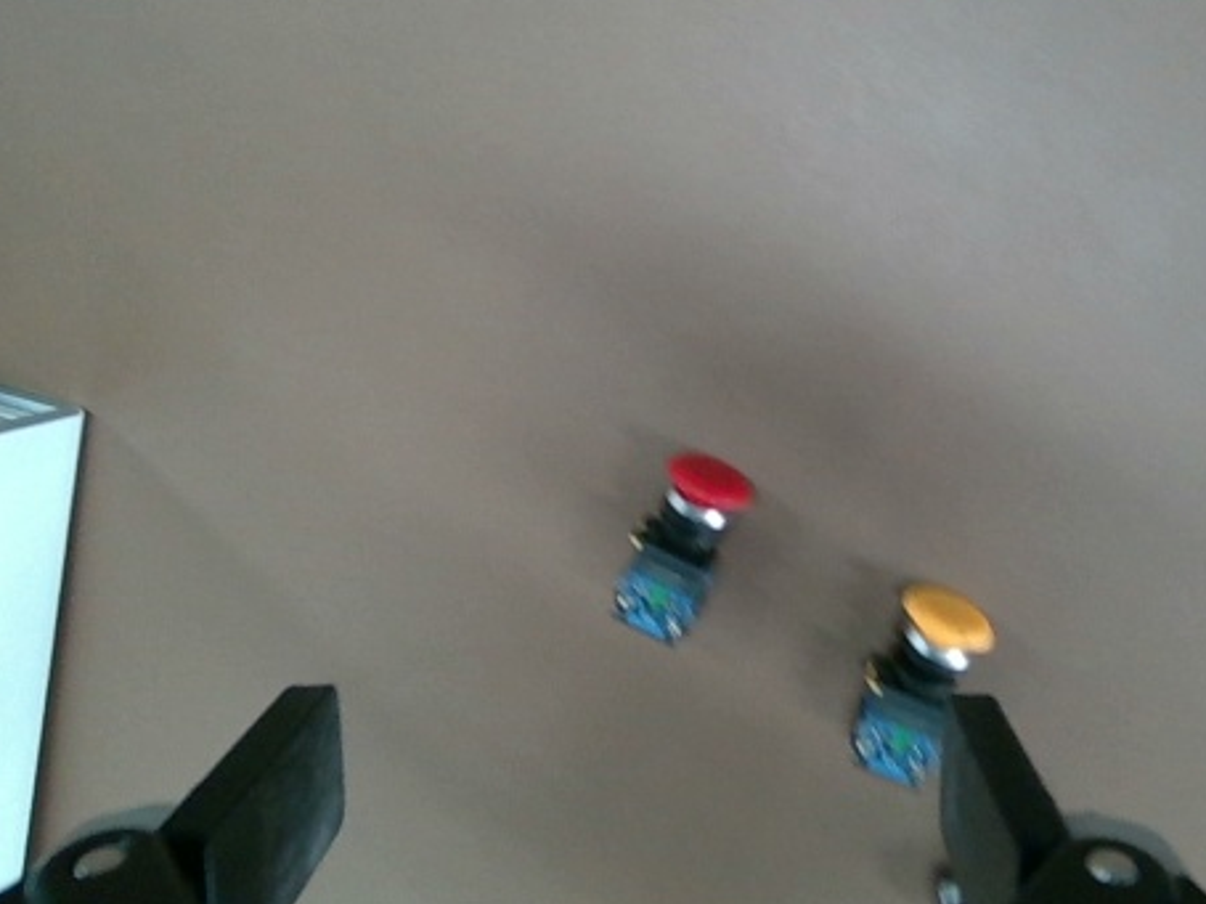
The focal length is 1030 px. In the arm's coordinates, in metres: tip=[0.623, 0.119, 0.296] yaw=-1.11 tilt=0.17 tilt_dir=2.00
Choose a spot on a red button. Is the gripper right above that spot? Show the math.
Red button: at (703, 481)
Spot straight below the gripper: (803, 406)
Offset right in the picture ≈ -0.042 m
Offset up in the picture ≈ -0.030 m
Picture right, in the arm's axes = (cos(yaw), sin(yaw)) = (cos(-1.11), sin(-1.11)) = (0.445, -0.896)
Picture up, in the arm's axes = (-sin(yaw), cos(yaw)) = (0.896, 0.445)
Move = offset right × picture right + offset up × picture up = -0.042 × (0.445, -0.896) + (-0.030) × (0.896, 0.445) = (-0.046, 0.024) m
Goal = tip + move = (0.623, 0.119) + (-0.046, 0.024) = (0.577, 0.143) m
Length of the move = √((-0.046)² + 0.024²) = 0.052 m
Lined up (within 0.02 m)? 0.052 ≥ 0.02, so no
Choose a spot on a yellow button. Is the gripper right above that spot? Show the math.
Yellow button: at (944, 619)
Spot straight below the gripper: (803, 406)
Offset right in the picture ≈ 0.061 m
Offset up in the picture ≈ -0.087 m
Picture right, in the arm's axes = (cos(yaw), sin(yaw)) = (cos(-1.11), sin(-1.11)) = (0.445, -0.896)
Picture up, in the arm's axes = (-sin(yaw), cos(yaw)) = (0.896, 0.445)
Move = offset right × picture right + offset up × picture up = 0.061 × (0.445, -0.896) + (-0.087) × (0.896, 0.445) = (-0.051, -0.093) m
Goal = tip + move = (0.623, 0.119) + (-0.051, -0.093) = (0.572, 0.026) m
Length of the move = √((-0.051)² + (-0.093)²) = 0.106 m
Lined up (within 0.02 m)? 0.106 ≥ 0.02, so no
